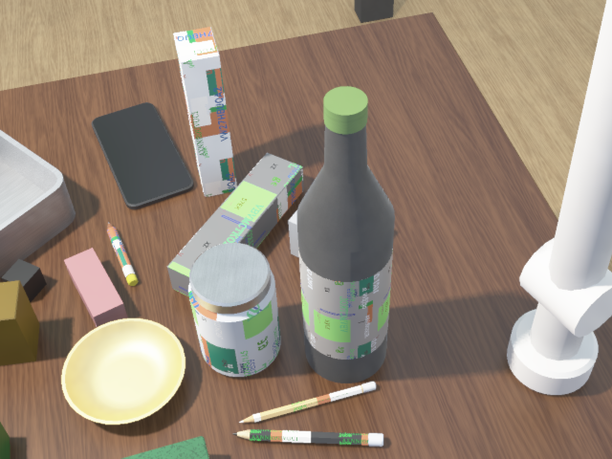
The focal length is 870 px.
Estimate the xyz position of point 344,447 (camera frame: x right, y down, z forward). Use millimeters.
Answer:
(33, 187, 745)

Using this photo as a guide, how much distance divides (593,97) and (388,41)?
604mm

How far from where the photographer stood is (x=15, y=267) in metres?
0.856

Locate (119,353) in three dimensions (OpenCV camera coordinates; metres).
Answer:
(-0.175, 0.116, 0.811)

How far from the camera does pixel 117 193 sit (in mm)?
956

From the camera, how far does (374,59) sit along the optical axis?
109.6 cm

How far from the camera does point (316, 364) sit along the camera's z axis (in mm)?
783

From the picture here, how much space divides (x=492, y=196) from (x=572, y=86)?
155.7 centimetres

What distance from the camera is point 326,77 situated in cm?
107.5

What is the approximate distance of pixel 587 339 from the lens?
0.767 m

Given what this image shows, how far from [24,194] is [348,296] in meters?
0.446

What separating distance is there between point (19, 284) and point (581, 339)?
500 millimetres

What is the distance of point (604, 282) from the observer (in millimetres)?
675

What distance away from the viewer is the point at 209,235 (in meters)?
0.861

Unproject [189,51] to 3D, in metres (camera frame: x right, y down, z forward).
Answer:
(-0.110, -0.168, 0.818)

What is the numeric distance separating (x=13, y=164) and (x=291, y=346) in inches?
15.60

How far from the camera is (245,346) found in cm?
75.4
